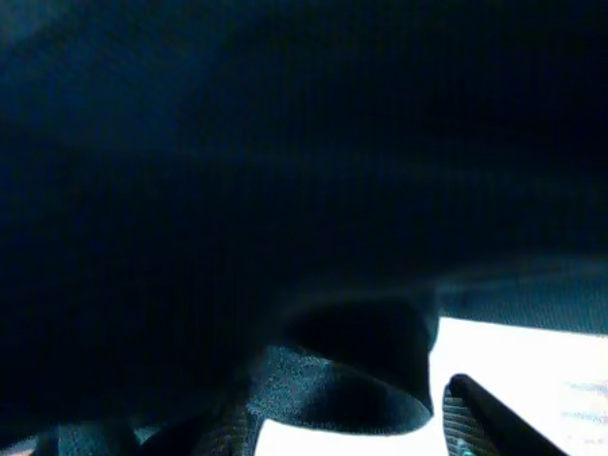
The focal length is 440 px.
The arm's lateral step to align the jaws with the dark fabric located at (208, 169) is 0.03 m to the left.
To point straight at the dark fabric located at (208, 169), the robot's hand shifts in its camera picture up.
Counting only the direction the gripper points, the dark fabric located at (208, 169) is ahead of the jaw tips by 0.04 m.
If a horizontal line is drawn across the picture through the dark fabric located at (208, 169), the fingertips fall below it.
